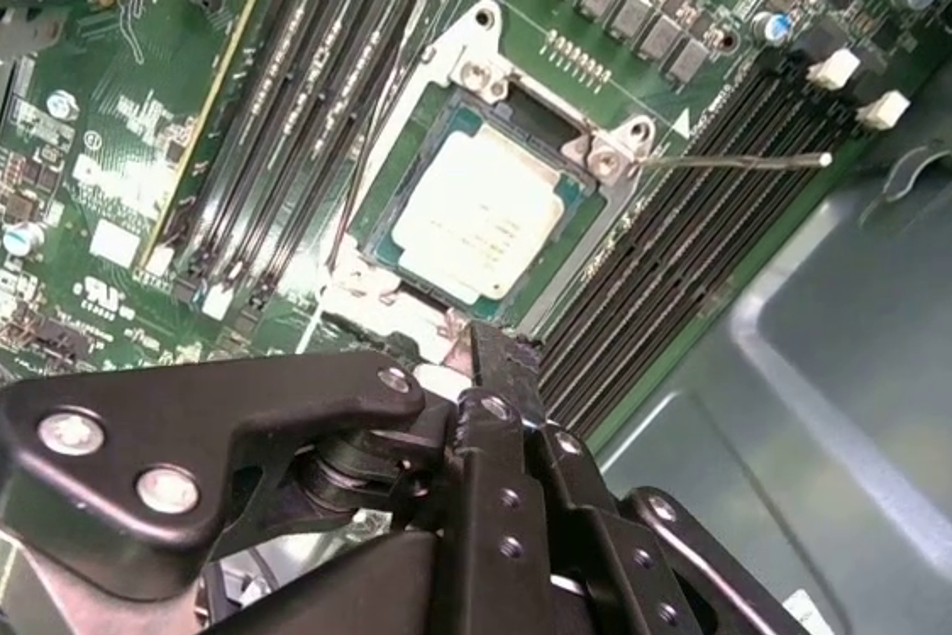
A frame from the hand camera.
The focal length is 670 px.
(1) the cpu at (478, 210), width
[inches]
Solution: 1.7 inches
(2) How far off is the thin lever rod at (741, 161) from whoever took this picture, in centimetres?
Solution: 19.7 centimetres
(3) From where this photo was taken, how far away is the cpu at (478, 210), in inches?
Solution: 8.0 inches
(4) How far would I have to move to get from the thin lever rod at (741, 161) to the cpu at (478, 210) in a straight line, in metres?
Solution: 0.079 metres
